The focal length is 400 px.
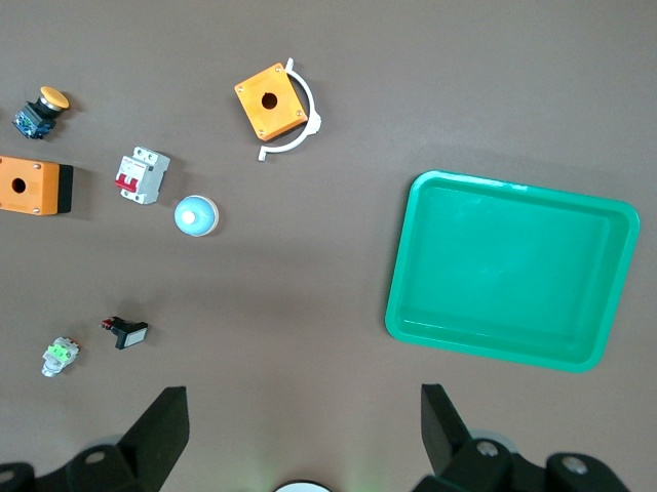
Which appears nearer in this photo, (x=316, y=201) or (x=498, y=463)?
(x=498, y=463)

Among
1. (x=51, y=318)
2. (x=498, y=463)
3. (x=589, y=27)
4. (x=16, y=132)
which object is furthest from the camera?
(x=51, y=318)

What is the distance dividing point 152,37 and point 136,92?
0.279 feet

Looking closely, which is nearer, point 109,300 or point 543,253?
point 543,253

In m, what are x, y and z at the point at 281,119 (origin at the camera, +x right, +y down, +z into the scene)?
(-0.067, -0.174, 0.538)

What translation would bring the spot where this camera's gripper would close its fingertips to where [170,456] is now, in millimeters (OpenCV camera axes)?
(-43, 11, -30)

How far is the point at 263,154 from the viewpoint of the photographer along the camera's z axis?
0.594 metres

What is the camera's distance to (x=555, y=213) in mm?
590

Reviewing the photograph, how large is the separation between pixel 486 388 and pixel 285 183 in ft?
1.509

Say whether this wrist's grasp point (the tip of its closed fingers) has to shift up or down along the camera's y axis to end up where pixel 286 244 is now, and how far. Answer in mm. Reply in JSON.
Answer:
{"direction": "up", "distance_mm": 65}

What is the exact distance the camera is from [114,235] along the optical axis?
64.1 cm

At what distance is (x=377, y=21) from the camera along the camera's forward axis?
1.856 ft

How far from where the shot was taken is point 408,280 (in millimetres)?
619

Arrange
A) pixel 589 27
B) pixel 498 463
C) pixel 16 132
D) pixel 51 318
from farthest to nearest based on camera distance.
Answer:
pixel 51 318 > pixel 16 132 > pixel 589 27 > pixel 498 463

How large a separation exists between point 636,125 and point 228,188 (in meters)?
0.607

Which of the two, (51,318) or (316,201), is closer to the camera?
(316,201)

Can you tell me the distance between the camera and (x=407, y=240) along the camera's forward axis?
1.920 feet

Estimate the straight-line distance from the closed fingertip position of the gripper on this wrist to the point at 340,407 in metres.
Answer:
0.541

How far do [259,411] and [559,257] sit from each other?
1.785ft

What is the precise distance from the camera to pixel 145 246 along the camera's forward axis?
64.1 cm

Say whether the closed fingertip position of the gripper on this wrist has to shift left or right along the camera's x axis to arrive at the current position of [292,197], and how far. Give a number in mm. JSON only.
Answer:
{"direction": "left", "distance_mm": 49}

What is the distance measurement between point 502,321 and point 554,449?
0.796 feet

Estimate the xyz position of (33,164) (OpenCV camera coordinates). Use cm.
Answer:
(-42.9, -12.0, 56.7)

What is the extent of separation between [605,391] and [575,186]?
333 millimetres

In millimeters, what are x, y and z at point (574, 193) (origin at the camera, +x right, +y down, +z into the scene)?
(361, -81, 585)

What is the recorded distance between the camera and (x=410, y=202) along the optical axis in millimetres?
579

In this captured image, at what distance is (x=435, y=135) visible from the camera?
23.07 inches
